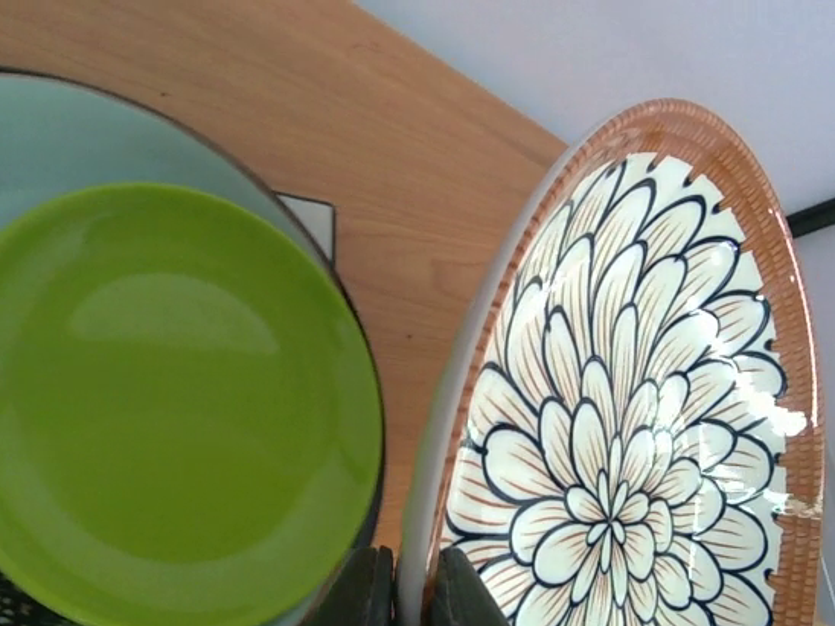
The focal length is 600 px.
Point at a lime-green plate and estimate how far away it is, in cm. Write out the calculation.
Location: (156, 407)
Edges: (55, 610), (252, 217)
Apparent size = √((252 − 55)² + (610 − 217)²) = 440 px
Actual size ≈ 14.8 cm
Depth = focal length × actual size ÷ apparent size = 600 × 14.8 ÷ 440 = 20.2 cm
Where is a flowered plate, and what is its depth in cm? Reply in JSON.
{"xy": [623, 475], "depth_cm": 17.2}
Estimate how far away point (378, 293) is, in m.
0.347
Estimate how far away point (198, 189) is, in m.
0.227
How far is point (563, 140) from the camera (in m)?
0.619
